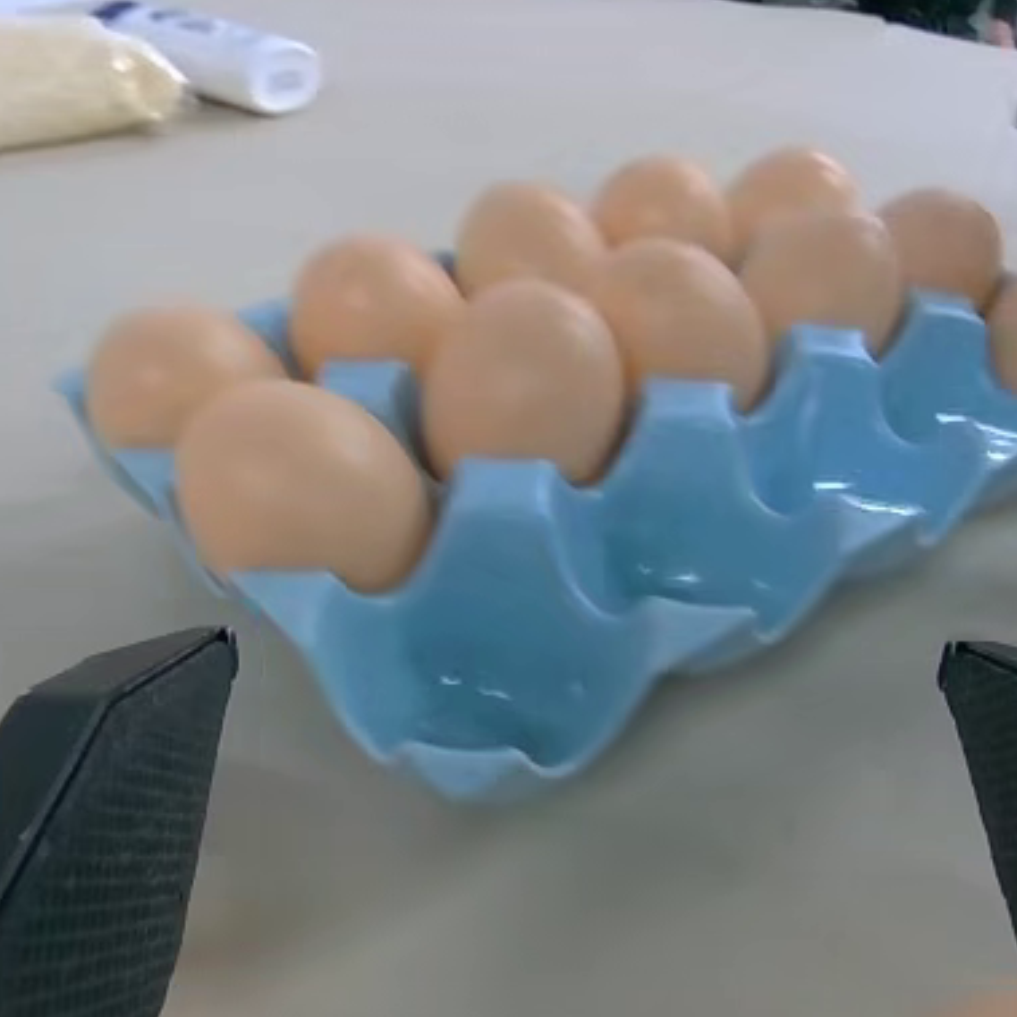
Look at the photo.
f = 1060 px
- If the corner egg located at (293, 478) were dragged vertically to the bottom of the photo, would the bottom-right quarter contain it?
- no
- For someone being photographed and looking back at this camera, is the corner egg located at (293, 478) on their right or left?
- right
